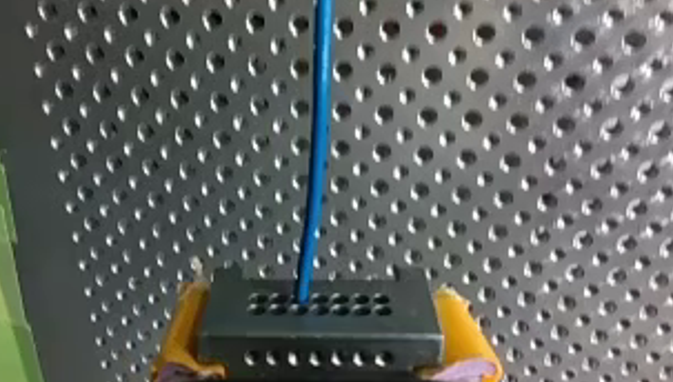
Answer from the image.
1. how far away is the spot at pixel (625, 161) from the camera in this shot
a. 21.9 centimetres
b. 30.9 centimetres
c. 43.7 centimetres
b
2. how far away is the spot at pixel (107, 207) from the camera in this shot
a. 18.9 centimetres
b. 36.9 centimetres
b
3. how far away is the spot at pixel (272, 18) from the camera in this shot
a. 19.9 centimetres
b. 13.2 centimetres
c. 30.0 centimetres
c
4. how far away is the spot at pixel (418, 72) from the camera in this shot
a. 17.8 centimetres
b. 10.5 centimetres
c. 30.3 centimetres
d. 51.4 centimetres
c
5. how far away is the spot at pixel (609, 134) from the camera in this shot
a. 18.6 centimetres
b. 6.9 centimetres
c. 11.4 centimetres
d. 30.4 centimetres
d
